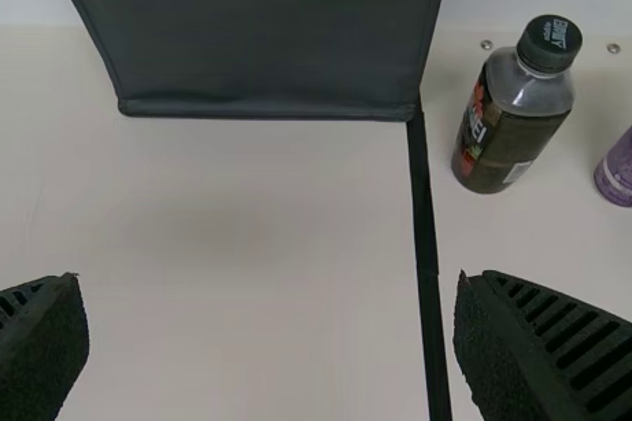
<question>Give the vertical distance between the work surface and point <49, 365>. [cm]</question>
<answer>33.8 cm</answer>
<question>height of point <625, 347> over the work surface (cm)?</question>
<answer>35.6 cm</answer>
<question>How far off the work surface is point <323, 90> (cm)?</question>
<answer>3.5 cm</answer>
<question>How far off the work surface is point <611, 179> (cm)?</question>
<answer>2.3 cm</answer>
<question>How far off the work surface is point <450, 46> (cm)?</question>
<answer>0.0 cm</answer>
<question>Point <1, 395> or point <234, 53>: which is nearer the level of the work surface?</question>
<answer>point <234, 53></answer>
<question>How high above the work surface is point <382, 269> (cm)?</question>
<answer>0.0 cm</answer>
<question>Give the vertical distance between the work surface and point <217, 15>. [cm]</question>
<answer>12.1 cm</answer>
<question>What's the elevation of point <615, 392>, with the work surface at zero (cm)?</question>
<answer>35.9 cm</answer>
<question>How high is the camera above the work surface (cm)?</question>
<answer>43.5 cm</answer>
